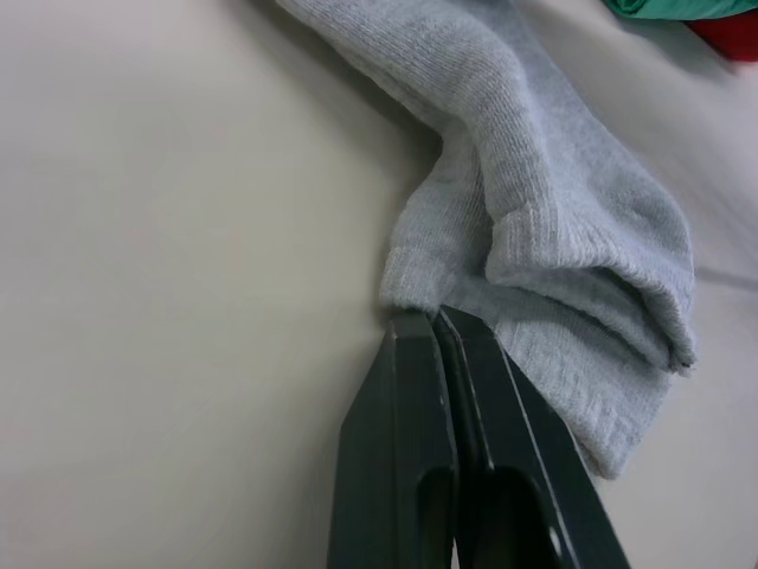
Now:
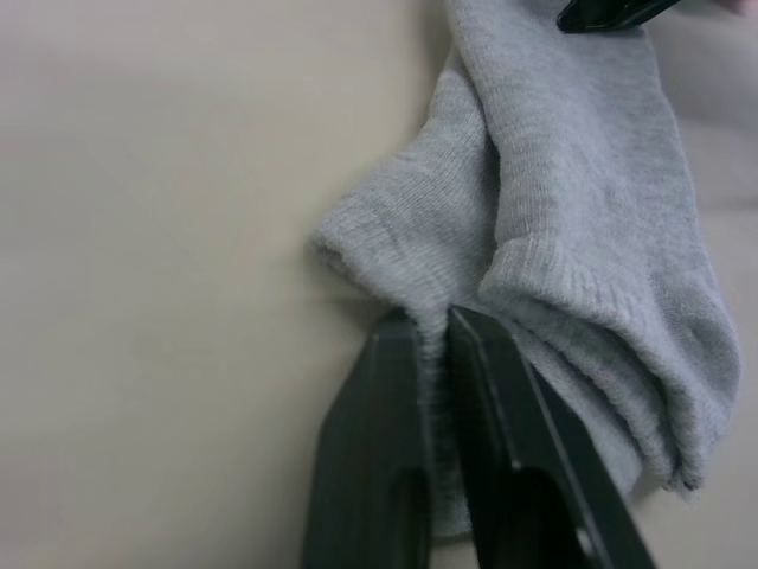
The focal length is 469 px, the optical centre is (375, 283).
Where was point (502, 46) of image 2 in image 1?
out of view
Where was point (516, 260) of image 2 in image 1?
moved
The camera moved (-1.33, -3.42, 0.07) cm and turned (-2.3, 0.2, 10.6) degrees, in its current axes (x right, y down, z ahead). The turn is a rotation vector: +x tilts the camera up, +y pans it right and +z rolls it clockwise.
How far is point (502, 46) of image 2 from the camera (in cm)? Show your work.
Same point in image 1: out of view, so can't triangulate
Estimated depth ≈ 12.7 cm
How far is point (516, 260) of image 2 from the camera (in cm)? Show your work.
Same point in image 1: it moved, so can't triangulate
Estimated depth ≈ 9.2 cm
